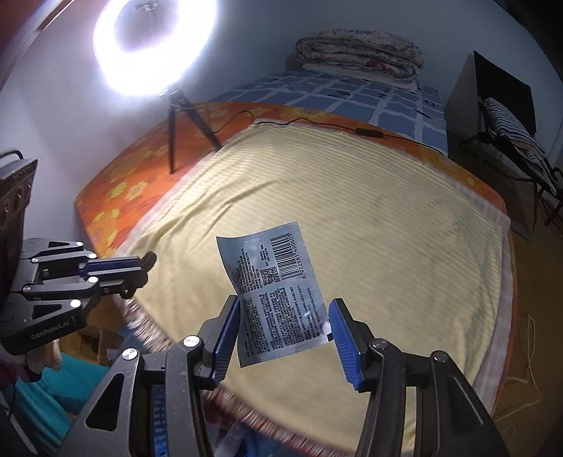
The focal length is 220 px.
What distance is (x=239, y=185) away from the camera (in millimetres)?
349

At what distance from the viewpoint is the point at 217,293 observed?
0.25 metres

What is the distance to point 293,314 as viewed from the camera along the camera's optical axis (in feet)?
0.39

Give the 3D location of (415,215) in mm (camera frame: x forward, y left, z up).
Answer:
(292, -207, 45)

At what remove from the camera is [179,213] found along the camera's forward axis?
32.4 cm

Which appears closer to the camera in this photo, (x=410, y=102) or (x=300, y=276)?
(x=300, y=276)

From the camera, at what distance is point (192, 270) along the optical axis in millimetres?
272

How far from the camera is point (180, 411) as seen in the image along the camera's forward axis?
4.1 centimetres

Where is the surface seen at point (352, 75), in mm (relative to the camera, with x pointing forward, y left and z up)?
(904, -396, 957)

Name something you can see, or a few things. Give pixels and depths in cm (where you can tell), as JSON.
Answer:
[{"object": "tripod", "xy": [172, 130], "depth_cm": 36.6}, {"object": "silver sachet", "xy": [278, 288], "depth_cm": 12.5}, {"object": "black cable", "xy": [366, 133]}, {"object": "striped blanket", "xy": [369, 225], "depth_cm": 28.7}]

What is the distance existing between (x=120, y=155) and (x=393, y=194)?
0.86 metres

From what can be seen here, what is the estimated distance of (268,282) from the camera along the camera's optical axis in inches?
4.99

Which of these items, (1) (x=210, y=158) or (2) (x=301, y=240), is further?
(1) (x=210, y=158)

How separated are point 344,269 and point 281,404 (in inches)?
6.82

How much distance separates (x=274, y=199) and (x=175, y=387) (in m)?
0.30

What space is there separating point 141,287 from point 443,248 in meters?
0.37

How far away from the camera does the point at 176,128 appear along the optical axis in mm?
595

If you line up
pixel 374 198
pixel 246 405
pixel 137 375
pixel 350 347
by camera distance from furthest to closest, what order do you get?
pixel 374 198, pixel 246 405, pixel 350 347, pixel 137 375
